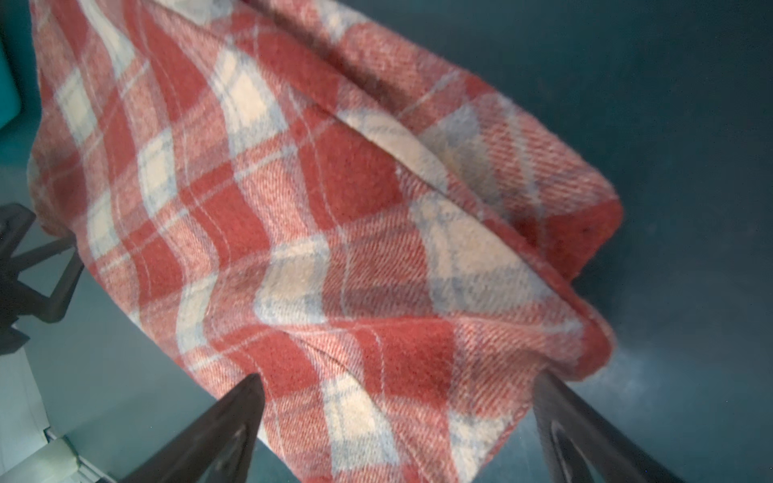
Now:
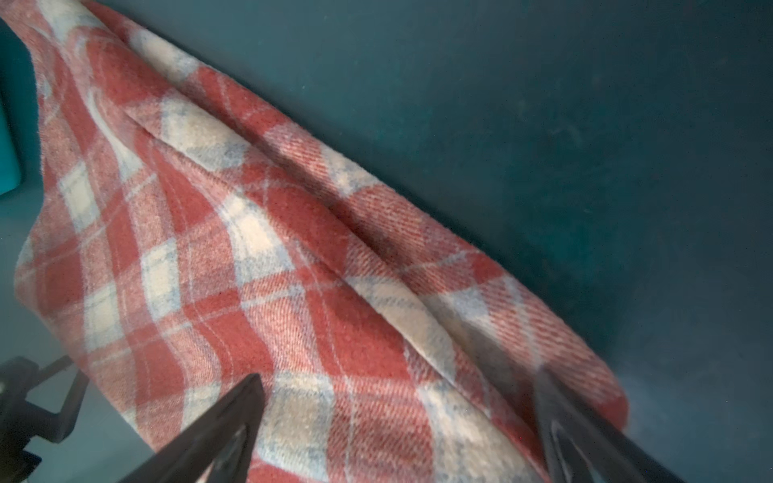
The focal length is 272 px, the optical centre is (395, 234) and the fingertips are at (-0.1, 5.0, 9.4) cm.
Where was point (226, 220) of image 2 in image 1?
[220, 92]
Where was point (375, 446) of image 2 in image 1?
[370, 277]
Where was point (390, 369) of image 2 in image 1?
[382, 197]
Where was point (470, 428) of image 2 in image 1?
[463, 229]
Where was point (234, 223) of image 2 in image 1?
[227, 94]
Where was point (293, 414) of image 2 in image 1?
[289, 274]
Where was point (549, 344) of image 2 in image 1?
[541, 153]
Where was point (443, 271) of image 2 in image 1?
[435, 98]
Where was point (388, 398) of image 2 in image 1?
[382, 234]
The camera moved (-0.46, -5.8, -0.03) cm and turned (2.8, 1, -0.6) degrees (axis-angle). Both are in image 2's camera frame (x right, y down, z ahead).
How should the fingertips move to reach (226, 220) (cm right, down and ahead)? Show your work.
In image 1: (220, 92)
Lens distortion: small
Corrected for the turn = (220, 92) rotated by (-2.8, -1, 0.6) degrees = (219, 105)
Disparity in y = 105 - 220 = -115 px
Pixels from centre = 105 - 234 = -129 px
Depth = (focal length * move down - pixels from centre * move ahead) / disparity = (272 * (-5.8) - (-129) * (-0.03)) / (-115) = (-1577.6 - 3.87) / (-115) = -1581.47 / (-115) = 13.8 cm
Right of the camera = (x - centre x) * depth / focal length = (226 - 395) * 13.8 / 272 = -8.6 cm
Down from the camera = (y - centre y) * depth / focal length = (220 - 234) * 13.8 / 272 = -0.7 cm
Offset = (right, down, depth) - fingertips = (-8.6, -0.7, 13.8) - (-0.1, 5.0, 9.4) = (-8.5, -5.7, 4.4) cm
Between the fingers? no
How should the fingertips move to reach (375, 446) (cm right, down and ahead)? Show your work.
In image 1: (370, 277)
Lens distortion: small
Corrected for the turn = (370, 277) rotated by (-2.8, -1, 0.6) degrees = (364, 291)
Disparity in y = 291 - 446 = -155 px
Pixels from centre = 291 - 234 = 57 px
Depth = (focal length * move down - pixels from centre * move ahead) / disparity = (272 * (-5.8) - 57 * (-0.03)) / (-155) = (-1577.6 - (-1.71)) / (-155) = -1575.89 / (-155) = 10.2 cm
Right of the camera: about -0.8 cm
Down from the camera: about 7.5 cm
Offset = (right, down, depth) - fingertips = (-0.8, 7.5, 10.2) - (-0.1, 5.0, 9.4) = (-0.7, 2.5, 0.8) cm
Between the fingers? no
